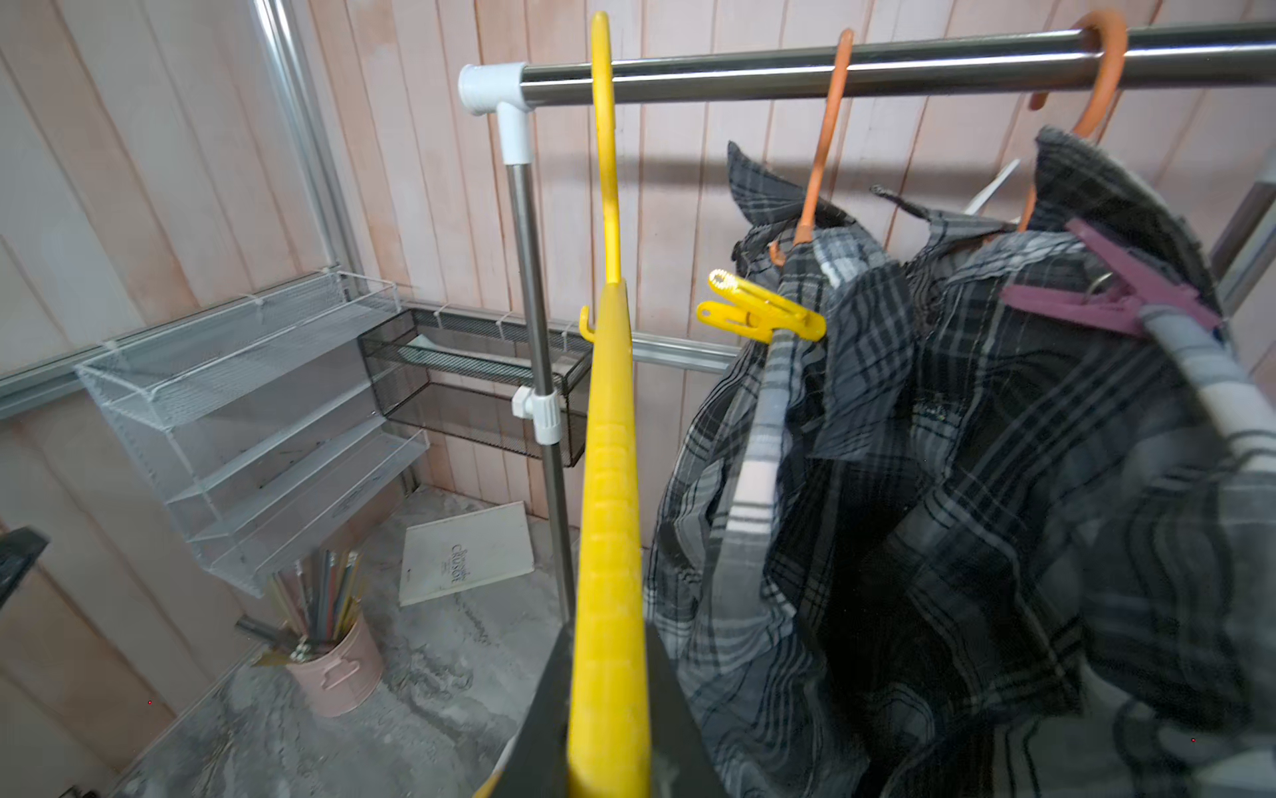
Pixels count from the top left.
Operator: How long do you think the white book is?
Robot: ~8.6 in.
Operator: Tell me how far it is between the white book @ (x=472, y=550) and the yellow clothespin @ (x=759, y=311).
Robot: ~28.9 in.
Operator: Which sits in front relative to the camera, the yellow clothespin or the white book?
Robot: The yellow clothespin.
